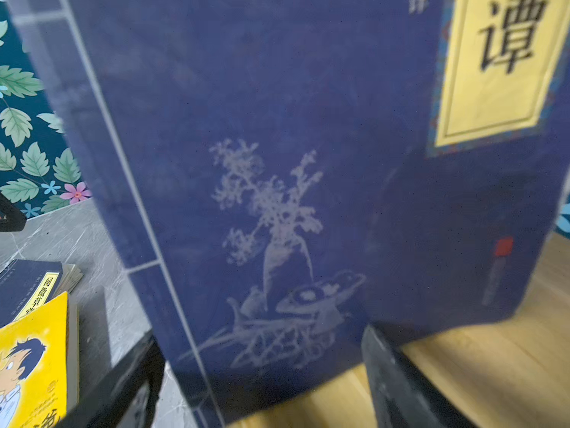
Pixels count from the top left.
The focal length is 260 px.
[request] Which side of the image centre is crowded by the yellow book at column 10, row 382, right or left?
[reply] Left
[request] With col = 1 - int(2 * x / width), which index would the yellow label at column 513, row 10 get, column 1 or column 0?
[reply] Column 0
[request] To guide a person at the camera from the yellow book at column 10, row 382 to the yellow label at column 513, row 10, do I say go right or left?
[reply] Right
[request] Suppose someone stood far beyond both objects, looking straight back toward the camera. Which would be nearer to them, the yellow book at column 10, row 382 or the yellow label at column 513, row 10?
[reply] The yellow book
